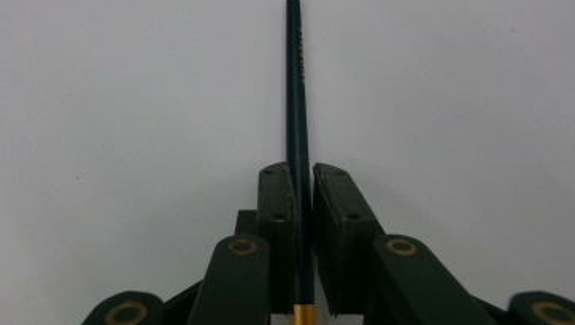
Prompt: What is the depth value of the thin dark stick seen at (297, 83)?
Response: Around 120 millimetres

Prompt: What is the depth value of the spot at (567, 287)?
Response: Around 106 millimetres

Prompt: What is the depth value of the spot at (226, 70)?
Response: Around 125 millimetres

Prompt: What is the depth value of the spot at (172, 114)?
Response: Around 120 millimetres

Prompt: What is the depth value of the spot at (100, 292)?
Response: Around 103 millimetres

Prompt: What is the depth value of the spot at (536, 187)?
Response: Around 114 millimetres

